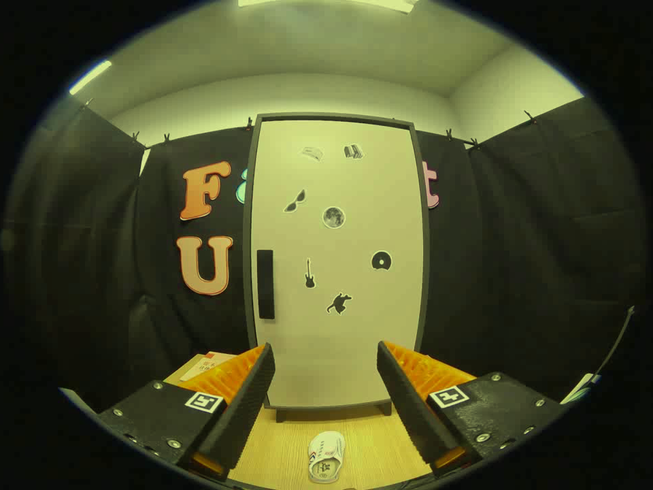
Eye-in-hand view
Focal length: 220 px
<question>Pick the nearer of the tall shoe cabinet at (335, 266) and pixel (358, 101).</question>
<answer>The tall shoe cabinet at (335, 266)</answer>
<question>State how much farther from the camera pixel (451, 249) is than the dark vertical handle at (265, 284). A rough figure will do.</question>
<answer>0.68 meters</answer>
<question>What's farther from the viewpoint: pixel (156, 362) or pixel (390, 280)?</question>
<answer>Pixel (156, 362)</answer>
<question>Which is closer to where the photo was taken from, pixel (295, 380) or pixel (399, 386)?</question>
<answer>Pixel (399, 386)</answer>
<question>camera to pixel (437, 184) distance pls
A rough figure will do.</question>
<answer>1.08 meters</answer>
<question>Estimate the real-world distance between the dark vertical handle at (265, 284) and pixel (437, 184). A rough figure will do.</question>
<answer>1.11 meters</answer>
